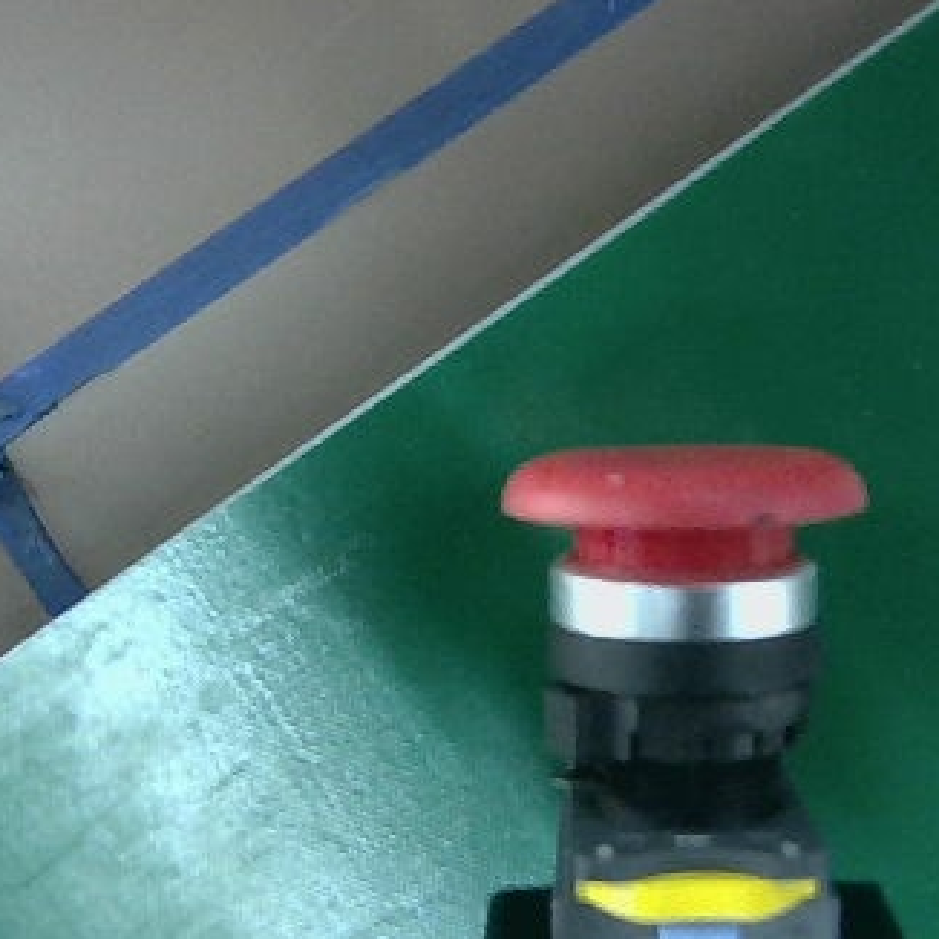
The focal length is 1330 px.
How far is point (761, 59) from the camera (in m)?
0.242
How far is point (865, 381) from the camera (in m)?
0.173
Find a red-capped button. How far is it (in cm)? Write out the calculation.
Position in the image: (672, 514)
Edge pixels: (508, 514), (851, 514)
Size in pixels = 851 - 508 = 343 px
Actual size: about 3.8 cm
Depth = focal length * actual size / size in pixels = 1330 * 3.8 / 343 = 14.7 cm
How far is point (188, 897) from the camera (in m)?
0.177
